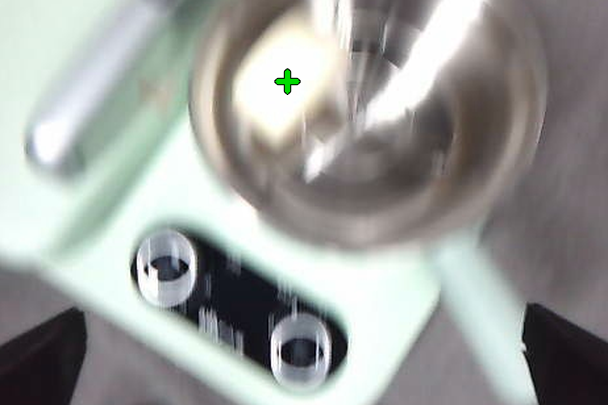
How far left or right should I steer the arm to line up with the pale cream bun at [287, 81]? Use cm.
0.8 left
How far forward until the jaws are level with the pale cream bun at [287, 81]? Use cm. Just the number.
17.2
